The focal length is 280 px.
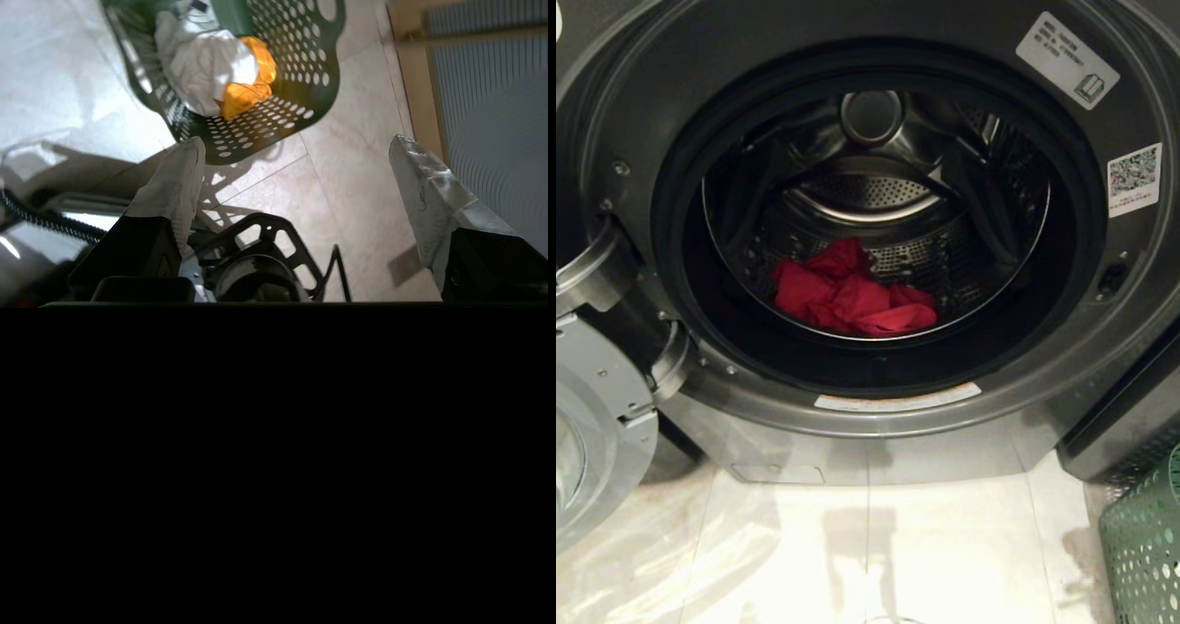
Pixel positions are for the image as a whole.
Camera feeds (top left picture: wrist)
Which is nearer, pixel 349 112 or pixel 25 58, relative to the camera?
pixel 25 58

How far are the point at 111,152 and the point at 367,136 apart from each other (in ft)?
2.326

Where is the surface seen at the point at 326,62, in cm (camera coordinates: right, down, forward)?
(8.0, -15.1, 44.6)

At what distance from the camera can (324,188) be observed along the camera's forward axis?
867 mm

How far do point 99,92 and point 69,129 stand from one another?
0.105 meters

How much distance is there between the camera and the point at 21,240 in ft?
2.038

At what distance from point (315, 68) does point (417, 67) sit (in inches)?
18.81

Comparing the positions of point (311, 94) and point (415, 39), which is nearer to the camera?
point (311, 94)

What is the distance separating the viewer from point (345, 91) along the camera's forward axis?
2.627ft

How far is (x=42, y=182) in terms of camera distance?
60.6 cm

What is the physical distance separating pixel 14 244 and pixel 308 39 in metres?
0.781

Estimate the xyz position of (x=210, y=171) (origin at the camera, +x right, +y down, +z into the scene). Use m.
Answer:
(-0.176, 0.043, 0.730)

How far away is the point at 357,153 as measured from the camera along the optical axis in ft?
2.851

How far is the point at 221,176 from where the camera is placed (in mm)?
740

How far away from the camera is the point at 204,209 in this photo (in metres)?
0.751

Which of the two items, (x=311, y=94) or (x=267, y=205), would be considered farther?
(x=267, y=205)

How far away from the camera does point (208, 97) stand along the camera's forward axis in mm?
529

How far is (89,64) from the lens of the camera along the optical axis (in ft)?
1.898

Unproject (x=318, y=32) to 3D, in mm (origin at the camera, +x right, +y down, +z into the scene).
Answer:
(66, -198, 439)

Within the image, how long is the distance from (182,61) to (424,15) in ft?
1.960

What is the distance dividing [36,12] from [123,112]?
0.238 meters
